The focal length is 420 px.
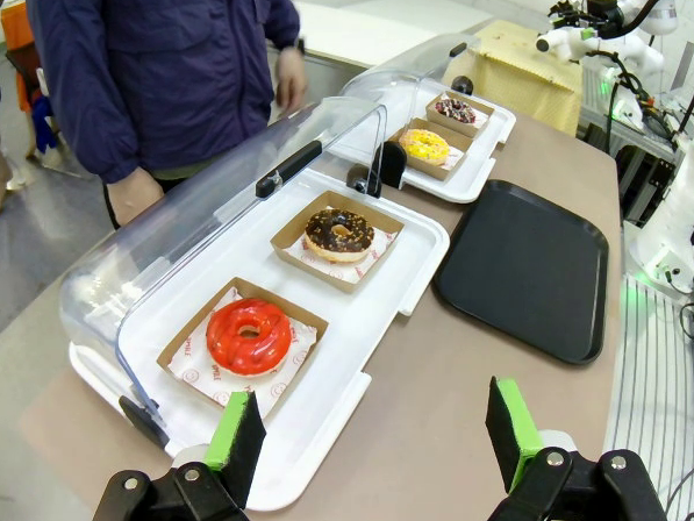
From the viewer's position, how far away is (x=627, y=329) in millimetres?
709

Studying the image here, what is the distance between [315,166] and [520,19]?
198.7 centimetres

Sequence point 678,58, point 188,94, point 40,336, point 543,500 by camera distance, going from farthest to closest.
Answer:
1. point 678,58
2. point 40,336
3. point 188,94
4. point 543,500

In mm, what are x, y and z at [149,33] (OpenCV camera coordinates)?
(-280, -325, 493)

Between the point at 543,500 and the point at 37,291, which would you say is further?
the point at 37,291

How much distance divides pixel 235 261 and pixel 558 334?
0.448 metres

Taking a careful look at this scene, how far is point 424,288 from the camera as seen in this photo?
0.553 meters

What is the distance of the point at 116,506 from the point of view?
0.075 metres

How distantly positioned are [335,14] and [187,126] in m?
1.238

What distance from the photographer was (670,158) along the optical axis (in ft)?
3.502

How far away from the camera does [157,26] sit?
49.2 cm

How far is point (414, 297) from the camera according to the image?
51.1 centimetres

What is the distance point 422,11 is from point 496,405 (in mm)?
2121

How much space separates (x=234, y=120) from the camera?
70.1 cm

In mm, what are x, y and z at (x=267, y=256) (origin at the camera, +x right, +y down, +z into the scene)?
(-105, -6, 552)

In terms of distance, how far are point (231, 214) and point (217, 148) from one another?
0.395 m

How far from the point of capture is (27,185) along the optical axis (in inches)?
81.05

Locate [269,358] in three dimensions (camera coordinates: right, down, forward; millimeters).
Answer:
(-80, 101, 419)

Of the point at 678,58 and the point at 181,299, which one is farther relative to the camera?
the point at 678,58

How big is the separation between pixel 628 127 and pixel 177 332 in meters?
1.402

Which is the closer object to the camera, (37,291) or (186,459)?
(186,459)

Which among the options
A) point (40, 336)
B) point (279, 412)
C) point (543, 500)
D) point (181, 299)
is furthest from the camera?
point (40, 336)

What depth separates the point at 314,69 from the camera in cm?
124.3
